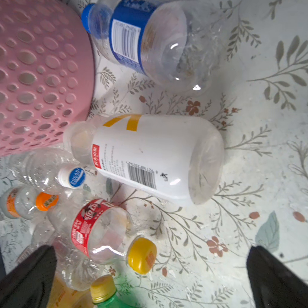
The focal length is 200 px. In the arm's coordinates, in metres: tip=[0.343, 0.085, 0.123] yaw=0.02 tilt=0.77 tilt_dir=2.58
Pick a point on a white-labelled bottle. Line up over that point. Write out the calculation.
White-labelled bottle: pixel (155, 155)
Where the gripper would land: (228, 193)
Offset right in the picture ≈ -0.028 m
Offset up in the picture ≈ 0.038 m
Picture right, in the arm's axes = (cos(yaw), sin(yaw)) = (cos(0.02), sin(0.02)) = (1.000, 0.020)
Picture up, in the arm's axes = (-sin(yaw), cos(yaw)) = (-0.020, 1.000)
Move = offset right × picture right + offset up × picture up = -0.028 × (1.000, 0.020) + 0.038 × (-0.020, 1.000) = (-0.029, 0.037) m
Goal = tip + move = (0.343, 0.085) + (-0.029, 0.037) = (0.314, 0.122) m
Length of the move = √((-0.029)² + 0.037²) = 0.047 m
Already lined up (within 0.02 m)? 0.047 ≥ 0.02, so no
